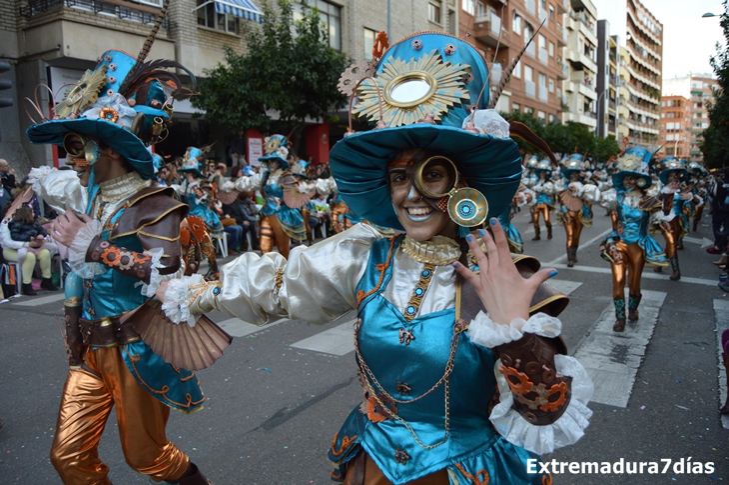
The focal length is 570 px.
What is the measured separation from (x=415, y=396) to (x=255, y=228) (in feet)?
39.5

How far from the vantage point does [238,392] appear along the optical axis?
4.87 metres

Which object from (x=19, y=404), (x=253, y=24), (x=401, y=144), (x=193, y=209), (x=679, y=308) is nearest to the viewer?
(x=401, y=144)

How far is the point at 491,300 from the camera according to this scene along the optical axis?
5.14ft

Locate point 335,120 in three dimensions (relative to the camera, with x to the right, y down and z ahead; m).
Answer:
(-0.72, -2.99, 13.98)

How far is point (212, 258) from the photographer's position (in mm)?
6730

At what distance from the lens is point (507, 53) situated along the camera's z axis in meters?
36.5

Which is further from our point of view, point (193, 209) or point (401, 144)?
point (193, 209)

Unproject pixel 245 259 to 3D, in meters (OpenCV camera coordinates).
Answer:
(-0.47, 0.07, 2.26)

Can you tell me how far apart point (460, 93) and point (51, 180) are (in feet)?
10.6

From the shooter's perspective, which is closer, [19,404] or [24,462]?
[24,462]

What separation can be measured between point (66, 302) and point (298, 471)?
1.71 metres

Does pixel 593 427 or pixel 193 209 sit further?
pixel 193 209

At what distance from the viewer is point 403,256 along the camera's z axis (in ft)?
6.73

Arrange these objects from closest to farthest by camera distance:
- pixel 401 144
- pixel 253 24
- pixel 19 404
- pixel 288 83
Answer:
pixel 401 144
pixel 19 404
pixel 288 83
pixel 253 24

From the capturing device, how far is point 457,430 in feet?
6.05

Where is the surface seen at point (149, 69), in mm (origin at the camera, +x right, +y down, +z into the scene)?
(-1277, -1025, 3377)

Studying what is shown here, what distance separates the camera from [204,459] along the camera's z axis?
147 inches

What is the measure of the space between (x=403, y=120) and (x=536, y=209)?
1397 cm

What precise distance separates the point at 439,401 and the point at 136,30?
15.2m

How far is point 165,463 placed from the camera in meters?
2.76

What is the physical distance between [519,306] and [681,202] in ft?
37.7

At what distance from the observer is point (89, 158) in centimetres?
297
